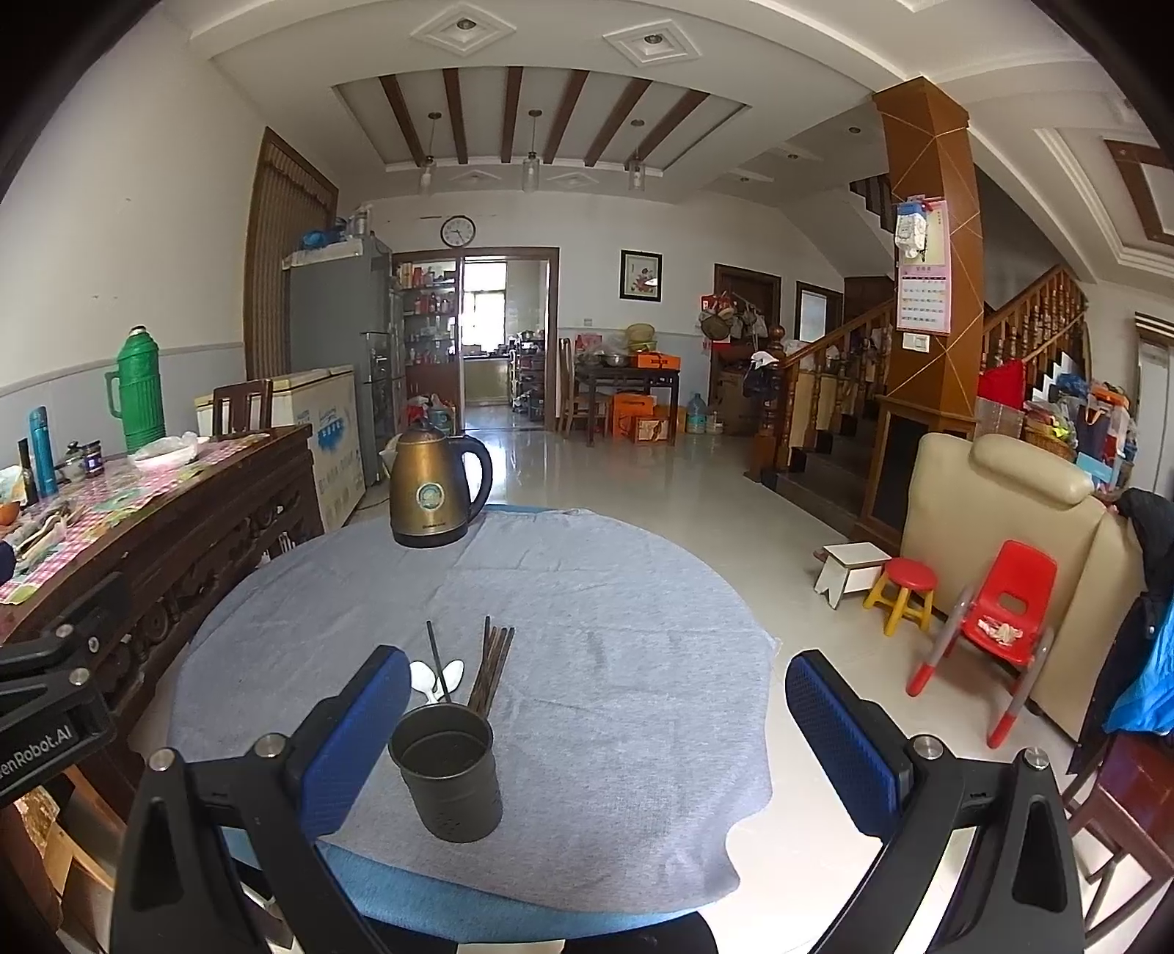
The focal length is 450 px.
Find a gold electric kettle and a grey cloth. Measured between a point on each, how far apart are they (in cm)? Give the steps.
Gold electric kettle: pixel (430, 505), depth ≈ 78.9 cm
Grey cloth: pixel (629, 707), depth ≈ 46.4 cm
Gap in the image plane ≈ 41.1 cm
Depth gap = 78.9 - 46.4 = 32.5 cm
Distance = sqrt(gap in the image plane^2 + depth gap^2) = sqrt(41.1^2 + 32.5^2) = 52.4 cm
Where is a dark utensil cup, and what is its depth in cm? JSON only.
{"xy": [442, 746], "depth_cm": 30.3}
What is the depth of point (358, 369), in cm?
268.1
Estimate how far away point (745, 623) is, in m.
0.617
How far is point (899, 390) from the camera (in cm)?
180.6
